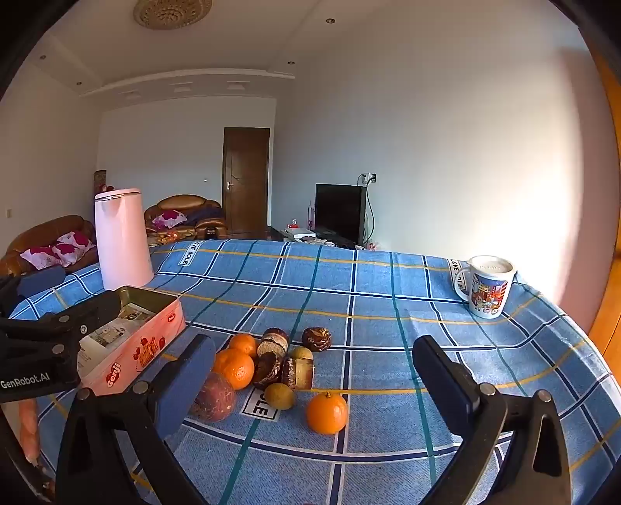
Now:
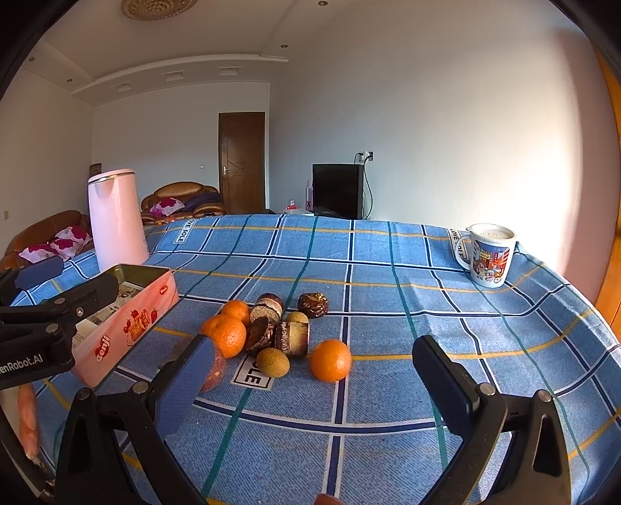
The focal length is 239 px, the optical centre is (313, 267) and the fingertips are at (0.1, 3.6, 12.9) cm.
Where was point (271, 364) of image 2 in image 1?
[278, 398]
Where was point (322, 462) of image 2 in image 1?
[324, 487]
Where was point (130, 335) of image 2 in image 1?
[139, 361]
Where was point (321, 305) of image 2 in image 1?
[324, 340]
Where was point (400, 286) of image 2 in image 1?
[400, 320]
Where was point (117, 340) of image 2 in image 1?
[127, 366]
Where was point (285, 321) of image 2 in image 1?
[292, 357]
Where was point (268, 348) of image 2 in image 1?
[275, 383]
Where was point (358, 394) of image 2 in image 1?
[358, 426]
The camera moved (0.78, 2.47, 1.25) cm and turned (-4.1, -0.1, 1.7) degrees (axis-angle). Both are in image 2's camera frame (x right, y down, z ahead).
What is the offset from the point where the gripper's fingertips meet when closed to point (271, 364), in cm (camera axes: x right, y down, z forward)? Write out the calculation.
Same point in image 1: (278, 398)
Lens distortion: too large to triangulate
Depth ≈ 19.1 cm
Right of the camera ≈ -3.6 cm
Down from the camera ≈ 8.3 cm
Offset = (right, down, depth) - fingertips = (-3.6, 8.3, 19.1) - (0.1, 3.6, 12.9) = (-3.7, 4.7, 6.2) cm
Between the fingers? no
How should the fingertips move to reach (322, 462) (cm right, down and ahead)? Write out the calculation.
Same point in image 1: (324, 487)
Lens distortion: too large to triangulate
Depth ≈ 12.1 cm
Right of the camera ≈ 0.6 cm
Down from the camera ≈ 13.1 cm
Offset = (right, down, depth) - fingertips = (0.6, 13.1, 12.1) - (0.1, 3.6, 12.9) = (0.5, 9.5, -0.8) cm
Between the fingers? no
